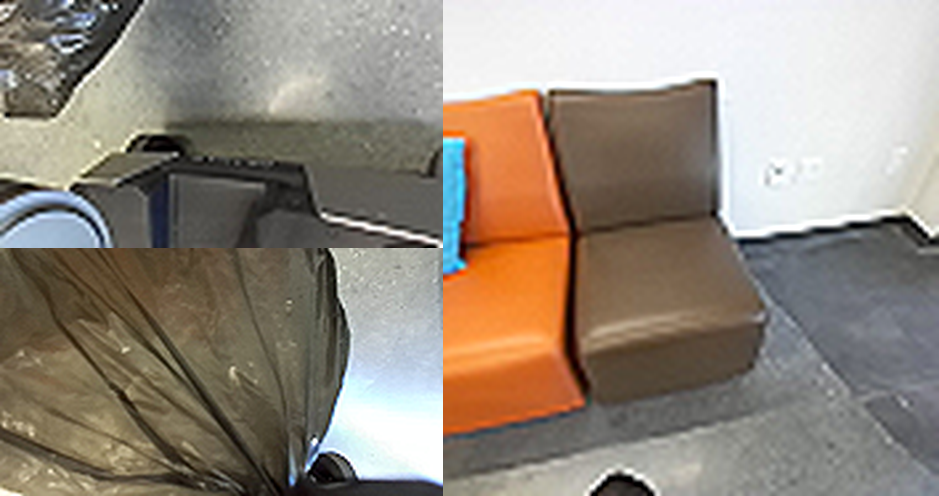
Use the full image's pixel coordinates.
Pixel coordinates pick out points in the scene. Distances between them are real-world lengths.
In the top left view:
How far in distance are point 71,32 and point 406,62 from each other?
483 mm

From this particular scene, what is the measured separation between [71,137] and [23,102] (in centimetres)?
57.7

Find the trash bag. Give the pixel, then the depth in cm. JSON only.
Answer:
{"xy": [54, 6], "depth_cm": 53.6}

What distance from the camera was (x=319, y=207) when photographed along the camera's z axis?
16.88 inches

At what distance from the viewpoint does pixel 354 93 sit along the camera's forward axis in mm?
627

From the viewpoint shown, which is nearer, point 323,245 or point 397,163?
point 323,245

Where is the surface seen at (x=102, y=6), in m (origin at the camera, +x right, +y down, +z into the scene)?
(-0.170, -0.168, 0.553)

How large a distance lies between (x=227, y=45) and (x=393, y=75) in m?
0.295

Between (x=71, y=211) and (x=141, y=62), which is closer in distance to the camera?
(x=71, y=211)

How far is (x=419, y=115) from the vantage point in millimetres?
580

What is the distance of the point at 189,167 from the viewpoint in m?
0.610

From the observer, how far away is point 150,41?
2.784 feet

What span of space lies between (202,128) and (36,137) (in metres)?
0.711

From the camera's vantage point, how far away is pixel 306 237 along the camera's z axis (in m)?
0.426

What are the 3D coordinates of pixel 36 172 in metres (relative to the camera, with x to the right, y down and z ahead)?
(-0.628, 0.163, 1.322)

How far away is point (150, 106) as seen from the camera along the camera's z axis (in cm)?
90.0

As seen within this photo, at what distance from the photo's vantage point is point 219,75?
76.6 cm

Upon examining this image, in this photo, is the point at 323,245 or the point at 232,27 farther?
the point at 232,27
